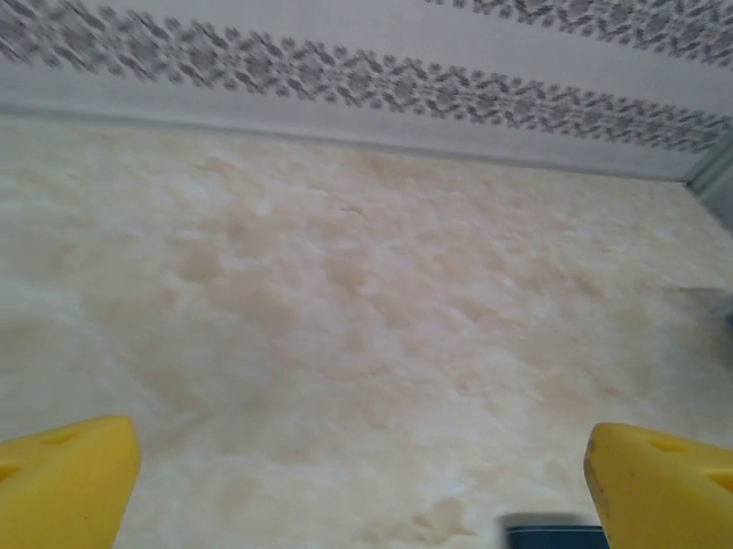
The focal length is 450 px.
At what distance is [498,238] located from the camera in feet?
1.72

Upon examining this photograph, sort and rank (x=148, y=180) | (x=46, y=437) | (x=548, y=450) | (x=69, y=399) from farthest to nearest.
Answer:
(x=148, y=180), (x=548, y=450), (x=69, y=399), (x=46, y=437)

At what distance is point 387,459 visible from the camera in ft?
1.07

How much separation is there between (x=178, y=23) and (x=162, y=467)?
1.400 ft

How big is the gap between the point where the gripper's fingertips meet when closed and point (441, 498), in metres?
0.26

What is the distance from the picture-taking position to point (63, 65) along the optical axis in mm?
468

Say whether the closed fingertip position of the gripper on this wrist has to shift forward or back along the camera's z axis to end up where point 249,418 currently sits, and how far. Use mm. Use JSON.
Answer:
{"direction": "forward", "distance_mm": 227}

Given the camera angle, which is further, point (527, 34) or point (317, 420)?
point (527, 34)

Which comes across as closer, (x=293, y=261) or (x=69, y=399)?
(x=69, y=399)

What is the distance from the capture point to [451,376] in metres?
0.39

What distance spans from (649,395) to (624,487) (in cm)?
42.2

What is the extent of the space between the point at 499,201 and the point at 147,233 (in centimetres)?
41.3

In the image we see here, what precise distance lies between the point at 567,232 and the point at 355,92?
32.0 cm

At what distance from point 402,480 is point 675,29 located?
2.141 ft

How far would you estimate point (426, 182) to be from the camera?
56.5cm

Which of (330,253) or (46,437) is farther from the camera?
(330,253)

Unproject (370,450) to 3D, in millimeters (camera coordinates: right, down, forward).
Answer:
(8, 125, 327)

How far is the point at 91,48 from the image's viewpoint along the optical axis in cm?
46.2

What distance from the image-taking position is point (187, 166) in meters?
0.47

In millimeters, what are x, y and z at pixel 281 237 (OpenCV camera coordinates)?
(-76, -40, 442)

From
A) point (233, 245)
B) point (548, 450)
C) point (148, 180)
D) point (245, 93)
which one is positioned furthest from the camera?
point (245, 93)

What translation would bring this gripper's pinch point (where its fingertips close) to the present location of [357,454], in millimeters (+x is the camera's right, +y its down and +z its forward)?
(-2, 92, 229)

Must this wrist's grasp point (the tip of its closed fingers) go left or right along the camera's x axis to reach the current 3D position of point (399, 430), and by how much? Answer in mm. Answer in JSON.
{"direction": "right", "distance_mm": 30}

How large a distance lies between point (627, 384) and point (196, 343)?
0.40 m

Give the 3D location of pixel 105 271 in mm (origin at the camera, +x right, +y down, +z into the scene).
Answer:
(-209, -6, 370)

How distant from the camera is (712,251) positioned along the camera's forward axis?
2.070ft

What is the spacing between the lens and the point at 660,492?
7.2cm
